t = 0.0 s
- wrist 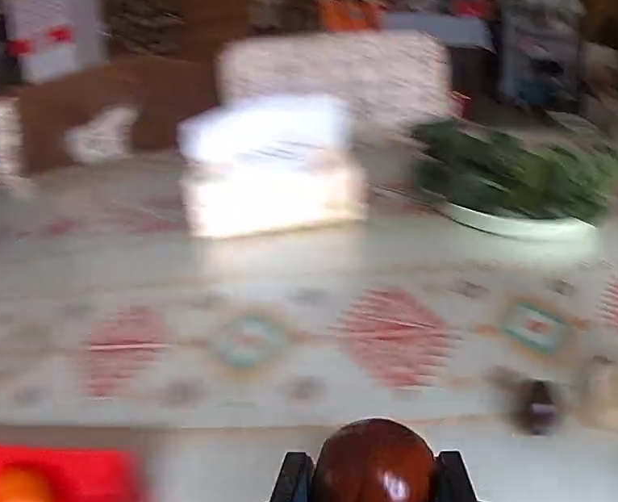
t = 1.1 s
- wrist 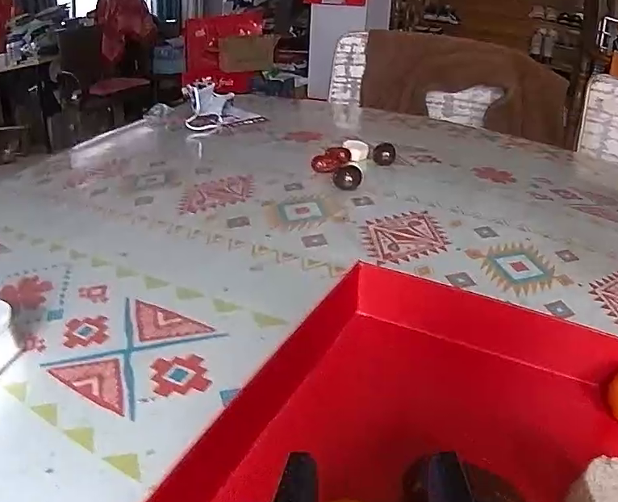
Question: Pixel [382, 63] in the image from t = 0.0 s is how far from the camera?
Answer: 88.1 centimeters

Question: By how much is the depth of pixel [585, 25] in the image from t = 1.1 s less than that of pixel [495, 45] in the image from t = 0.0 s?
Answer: 124.1 centimeters

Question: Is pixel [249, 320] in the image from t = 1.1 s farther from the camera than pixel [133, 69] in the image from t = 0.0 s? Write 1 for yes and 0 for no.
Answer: 0

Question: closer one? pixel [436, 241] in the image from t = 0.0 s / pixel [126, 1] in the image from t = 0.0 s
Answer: pixel [436, 241] in the image from t = 0.0 s

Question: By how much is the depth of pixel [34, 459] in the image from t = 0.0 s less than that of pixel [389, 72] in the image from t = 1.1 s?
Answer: 74.5 centimeters

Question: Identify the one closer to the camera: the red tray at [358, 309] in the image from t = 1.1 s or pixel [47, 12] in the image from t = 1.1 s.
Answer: the red tray at [358, 309] in the image from t = 1.1 s

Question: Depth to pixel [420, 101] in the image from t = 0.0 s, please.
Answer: 90.3 centimeters

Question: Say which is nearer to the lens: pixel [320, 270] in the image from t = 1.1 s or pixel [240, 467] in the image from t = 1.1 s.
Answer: pixel [240, 467] in the image from t = 1.1 s

